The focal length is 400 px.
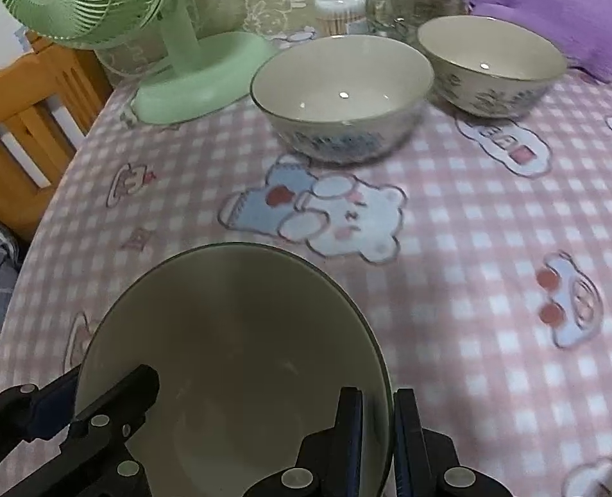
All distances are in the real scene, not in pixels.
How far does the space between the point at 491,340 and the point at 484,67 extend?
0.816ft

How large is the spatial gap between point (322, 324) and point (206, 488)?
0.09 m

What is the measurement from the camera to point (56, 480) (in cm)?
8.3

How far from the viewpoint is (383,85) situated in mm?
290

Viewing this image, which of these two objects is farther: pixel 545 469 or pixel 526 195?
pixel 526 195

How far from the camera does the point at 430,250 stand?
24.4 centimetres

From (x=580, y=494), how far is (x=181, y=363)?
21.4cm

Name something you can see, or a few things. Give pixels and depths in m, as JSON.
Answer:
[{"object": "cotton swab pot", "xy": [339, 13], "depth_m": 0.346}, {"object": "purple plush", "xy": [563, 22], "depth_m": 0.308}]

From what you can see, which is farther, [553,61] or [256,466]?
[553,61]

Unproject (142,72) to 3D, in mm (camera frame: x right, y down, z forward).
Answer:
(-237, -250, 485)

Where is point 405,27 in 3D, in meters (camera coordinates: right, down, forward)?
(0.091, -0.231, 0.355)

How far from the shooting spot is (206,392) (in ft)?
0.53

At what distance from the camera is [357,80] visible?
0.30 m

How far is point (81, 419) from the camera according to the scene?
11.5cm

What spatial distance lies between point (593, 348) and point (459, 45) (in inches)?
10.83

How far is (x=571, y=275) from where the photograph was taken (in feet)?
0.70

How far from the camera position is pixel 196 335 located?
16.0 cm

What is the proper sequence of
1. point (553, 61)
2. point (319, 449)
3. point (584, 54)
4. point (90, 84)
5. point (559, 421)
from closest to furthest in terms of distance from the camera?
1. point (319, 449)
2. point (559, 421)
3. point (553, 61)
4. point (584, 54)
5. point (90, 84)
